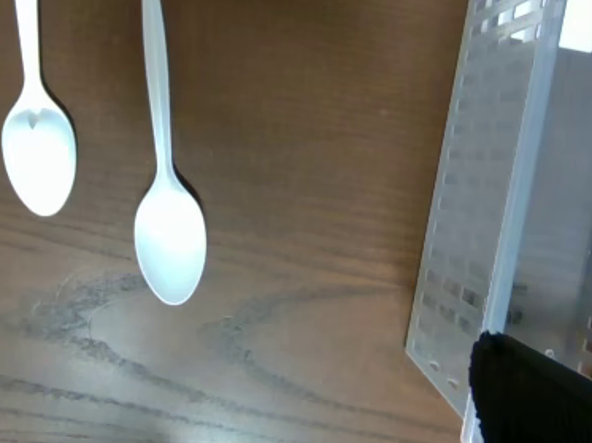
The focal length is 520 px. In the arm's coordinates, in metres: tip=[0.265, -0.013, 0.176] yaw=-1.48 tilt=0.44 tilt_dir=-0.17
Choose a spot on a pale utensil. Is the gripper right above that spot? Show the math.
Pale utensil: at (169, 232)
Spot straight below the gripper: (183, 229)
Error right in the picture ≈ -0.008 m
Error up in the picture ≈ -0.001 m
Picture right, in the arm's axes = (cos(yaw), sin(yaw)) = (cos(-1.48), sin(-1.48)) = (0.091, -0.996)
Picture up, in the arm's axes = (-sin(yaw), cos(yaw)) = (0.996, 0.091)
Move = error right · picture right + error up · picture up = -0.008 · (0.091, -0.996) + (-0.001) · (0.996, 0.091) = (-0.002, 0.008) m
Goal = tip + move = (0.265, -0.013) + (-0.002, 0.008) = (0.263, -0.005) m
Length of the move = √((-0.002)² + 0.008²) = 0.008 m
Lined up (within 0.02 m)? 0.008 < 0.02, so yes
